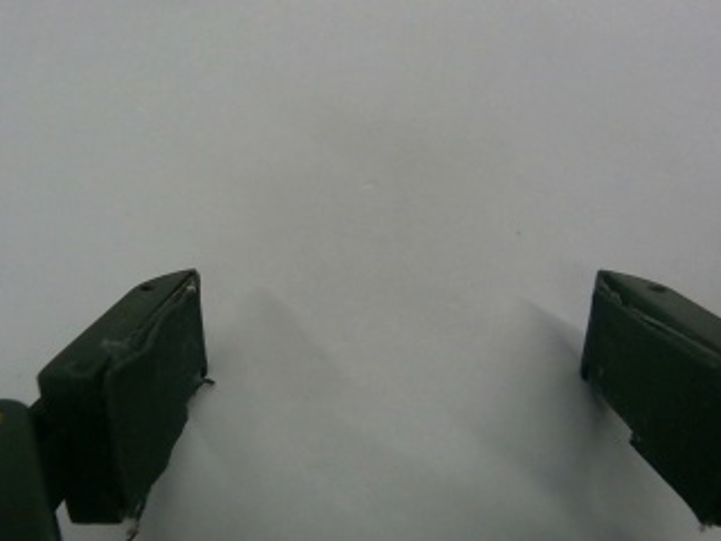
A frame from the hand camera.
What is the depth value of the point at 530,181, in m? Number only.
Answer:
0.132
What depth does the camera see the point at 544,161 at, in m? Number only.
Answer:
0.135
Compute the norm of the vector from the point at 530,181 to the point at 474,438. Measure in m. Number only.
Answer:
0.070
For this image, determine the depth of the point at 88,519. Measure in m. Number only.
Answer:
0.063
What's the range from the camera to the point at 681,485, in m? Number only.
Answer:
0.068
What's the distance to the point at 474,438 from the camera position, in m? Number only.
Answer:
0.101
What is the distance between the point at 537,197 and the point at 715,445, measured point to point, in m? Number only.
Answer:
0.080
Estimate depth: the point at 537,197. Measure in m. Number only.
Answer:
0.129
